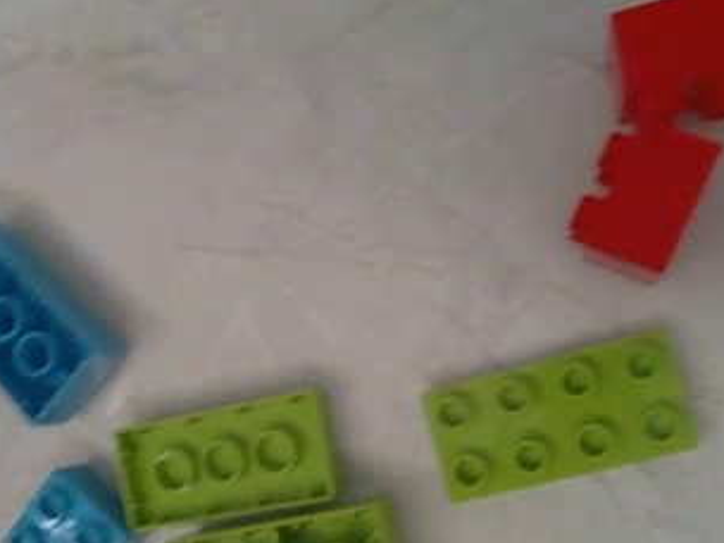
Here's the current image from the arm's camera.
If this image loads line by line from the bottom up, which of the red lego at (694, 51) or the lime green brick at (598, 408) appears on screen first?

the lime green brick

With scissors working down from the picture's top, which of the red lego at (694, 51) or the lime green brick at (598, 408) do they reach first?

the red lego

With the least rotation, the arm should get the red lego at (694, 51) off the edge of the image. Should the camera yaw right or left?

left

